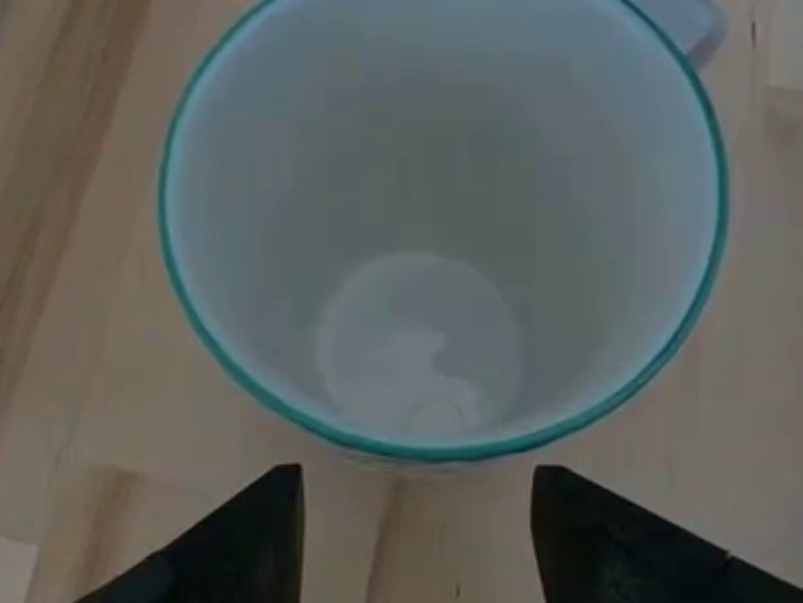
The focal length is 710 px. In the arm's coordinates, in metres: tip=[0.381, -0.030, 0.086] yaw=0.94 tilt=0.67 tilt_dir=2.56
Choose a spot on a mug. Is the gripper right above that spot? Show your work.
Mug: pixel (445, 163)
Spot straight below the gripper: (415, 554)
Offset right in the image ≈ 0.007 m
Offset up in the image ≈ 0.081 m
Image right, in the arm's axes = (cos(yaw), sin(yaw)) = (cos(0.94), sin(0.94)) = (0.590, 0.808)
Image up, in the arm's axes = (-sin(yaw), cos(yaw)) = (-0.808, 0.590)
Move = offset right × image right + offset up × image up = 0.007 × (0.590, 0.808) + 0.081 × (-0.808, 0.590) = (-0.061, 0.053) m
Goal = tip + move = (0.381, -0.030) + (-0.061, 0.053) = (0.320, 0.023) m
Length of the move = √((-0.061)² + 0.053²) = 0.081 m
Lined up (within 0.02 m)? 0.081 ≥ 0.02, so no
